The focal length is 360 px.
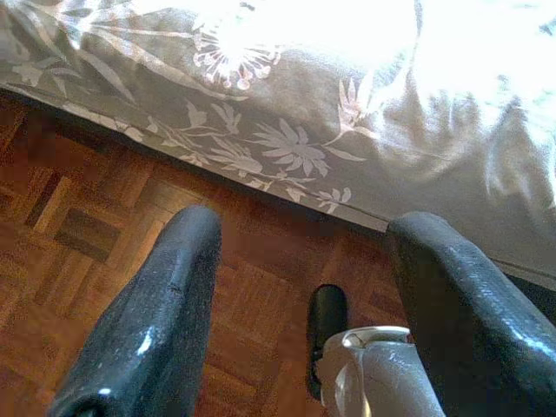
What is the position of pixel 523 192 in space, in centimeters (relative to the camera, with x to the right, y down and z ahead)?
(20.7, -1.2, 28.9)

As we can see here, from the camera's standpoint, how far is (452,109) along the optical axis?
287 mm

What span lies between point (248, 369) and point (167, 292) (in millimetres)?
670

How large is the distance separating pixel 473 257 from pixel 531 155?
0.27 m

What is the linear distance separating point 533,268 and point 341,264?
34.9 centimetres

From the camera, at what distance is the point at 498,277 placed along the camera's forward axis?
6.6 centimetres

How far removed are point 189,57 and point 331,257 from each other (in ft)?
1.51

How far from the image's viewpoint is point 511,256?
35.4 cm

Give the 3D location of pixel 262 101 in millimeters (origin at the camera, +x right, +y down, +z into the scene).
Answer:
(-13, -98, 323)

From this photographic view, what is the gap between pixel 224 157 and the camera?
45.3cm

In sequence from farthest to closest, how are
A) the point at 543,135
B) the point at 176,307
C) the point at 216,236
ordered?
1. the point at 543,135
2. the point at 216,236
3. the point at 176,307

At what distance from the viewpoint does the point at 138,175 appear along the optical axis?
2.405ft

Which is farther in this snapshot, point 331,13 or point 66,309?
point 66,309

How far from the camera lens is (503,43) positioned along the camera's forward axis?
286 millimetres

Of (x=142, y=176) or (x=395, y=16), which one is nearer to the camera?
(x=395, y=16)

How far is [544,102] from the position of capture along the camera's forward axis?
276mm

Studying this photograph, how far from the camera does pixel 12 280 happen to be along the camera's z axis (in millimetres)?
733

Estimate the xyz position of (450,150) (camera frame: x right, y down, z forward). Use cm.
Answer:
(14.7, -4.8, 29.4)

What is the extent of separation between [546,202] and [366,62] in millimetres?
191

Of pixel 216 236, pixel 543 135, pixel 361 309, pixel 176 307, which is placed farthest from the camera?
pixel 361 309

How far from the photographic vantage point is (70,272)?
0.72 m

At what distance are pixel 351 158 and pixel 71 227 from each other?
2.133 feet

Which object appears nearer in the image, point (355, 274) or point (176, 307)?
point (176, 307)
